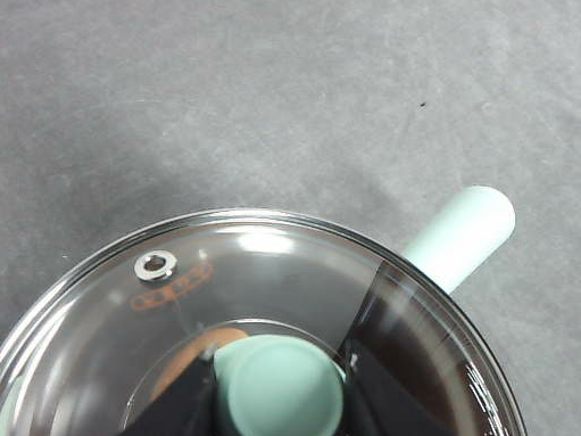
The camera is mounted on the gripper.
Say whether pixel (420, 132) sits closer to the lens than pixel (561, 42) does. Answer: Yes.
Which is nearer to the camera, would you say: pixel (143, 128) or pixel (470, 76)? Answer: Pixel (143, 128).
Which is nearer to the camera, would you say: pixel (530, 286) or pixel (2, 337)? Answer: Pixel (2, 337).
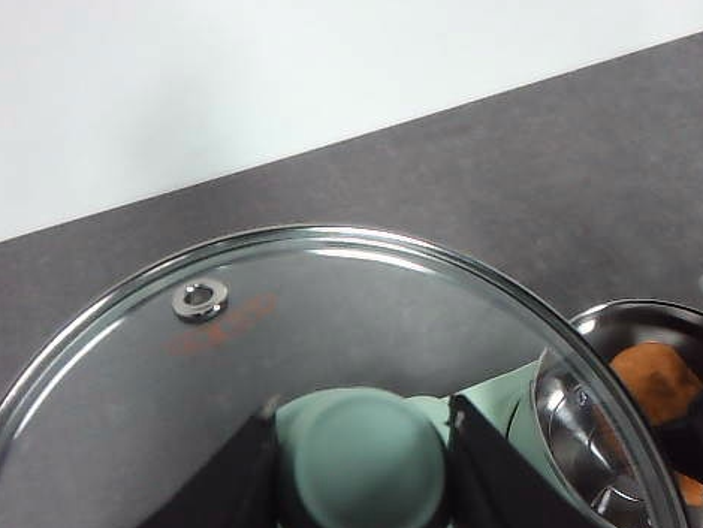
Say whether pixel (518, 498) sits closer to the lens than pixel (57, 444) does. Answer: Yes.
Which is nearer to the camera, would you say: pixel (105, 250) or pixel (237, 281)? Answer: Pixel (237, 281).
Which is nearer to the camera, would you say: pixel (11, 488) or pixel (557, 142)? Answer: Pixel (11, 488).
